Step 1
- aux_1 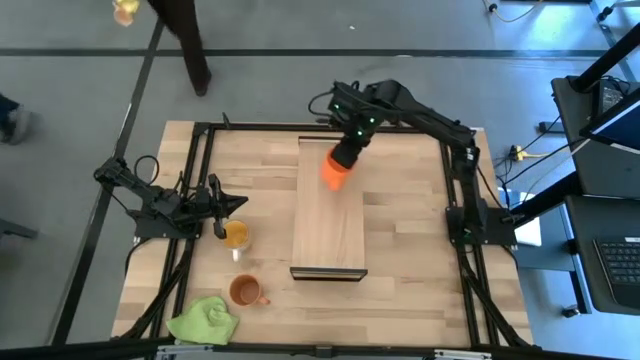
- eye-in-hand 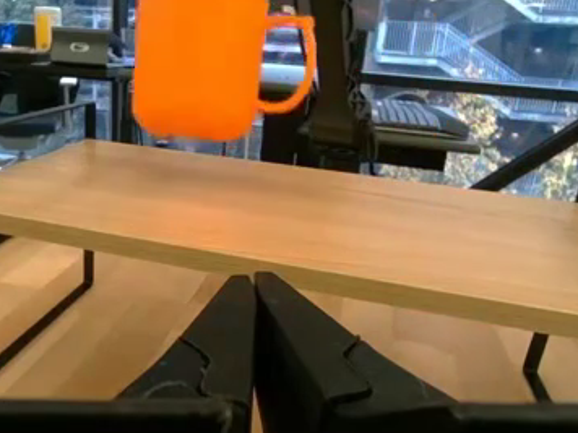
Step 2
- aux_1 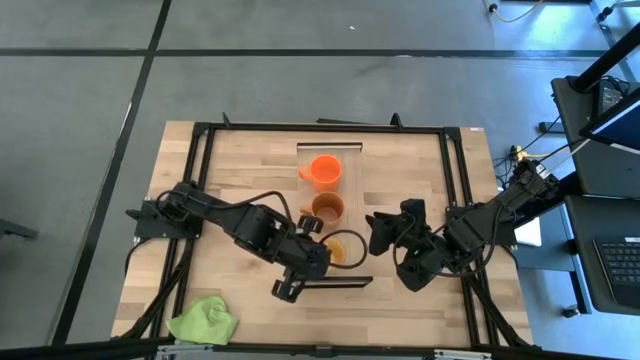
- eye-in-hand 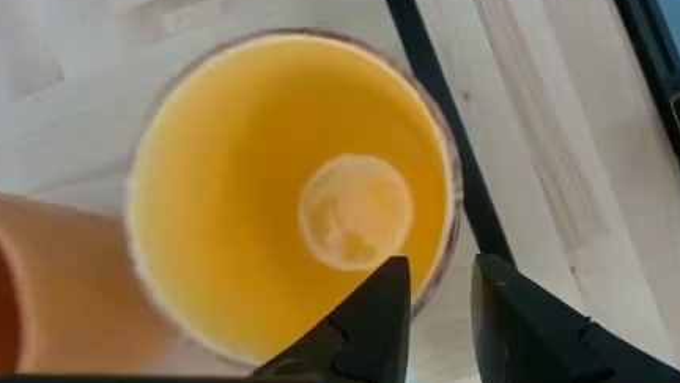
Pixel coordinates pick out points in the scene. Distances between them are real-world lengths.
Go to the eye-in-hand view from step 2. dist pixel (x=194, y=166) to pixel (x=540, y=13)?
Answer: ~0.3 m
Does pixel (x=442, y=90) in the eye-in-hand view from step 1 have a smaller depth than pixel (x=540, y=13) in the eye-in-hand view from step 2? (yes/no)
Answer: no
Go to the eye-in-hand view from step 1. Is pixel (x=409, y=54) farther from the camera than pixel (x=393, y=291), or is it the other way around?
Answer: pixel (x=409, y=54)
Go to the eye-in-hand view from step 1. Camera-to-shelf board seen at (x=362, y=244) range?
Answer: ~0.3 m
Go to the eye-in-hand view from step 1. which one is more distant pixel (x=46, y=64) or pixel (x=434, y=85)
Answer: pixel (x=434, y=85)
